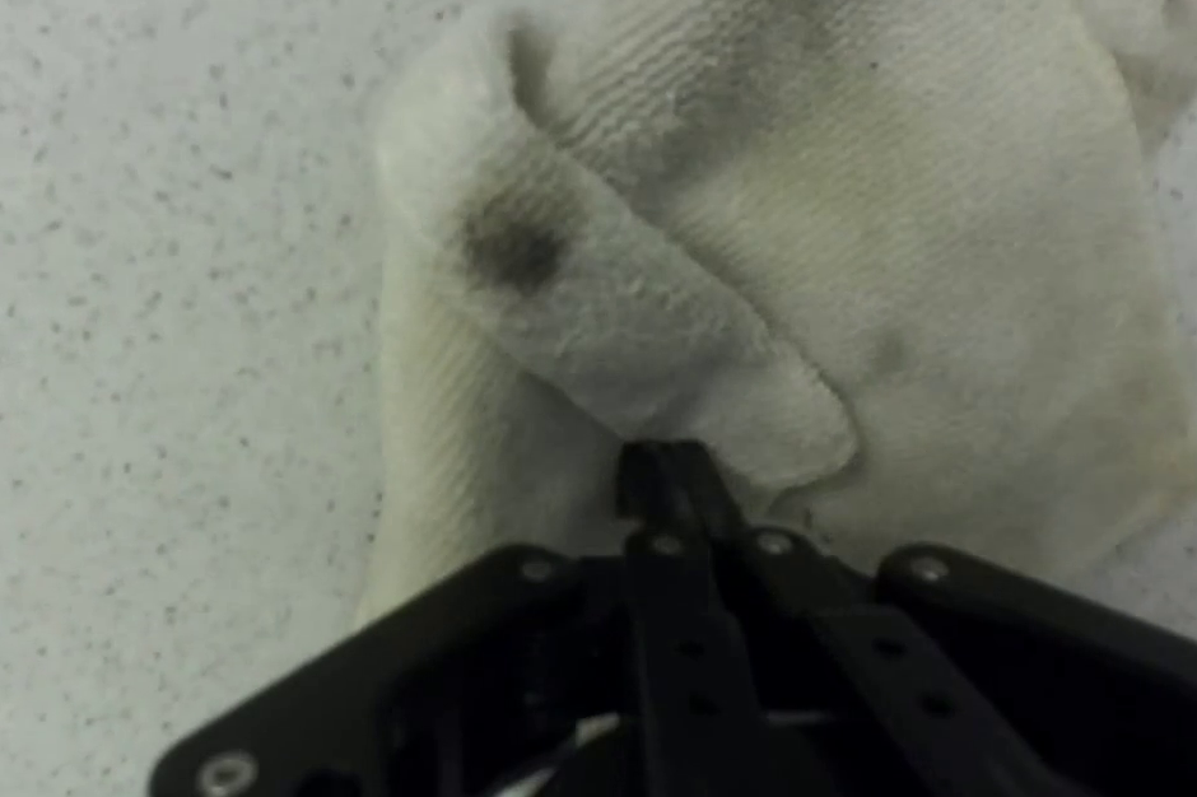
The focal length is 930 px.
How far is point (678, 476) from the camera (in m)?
0.15
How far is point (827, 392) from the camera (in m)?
0.17
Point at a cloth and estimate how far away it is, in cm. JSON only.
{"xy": [764, 189], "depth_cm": 15.8}
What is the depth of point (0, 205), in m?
0.16
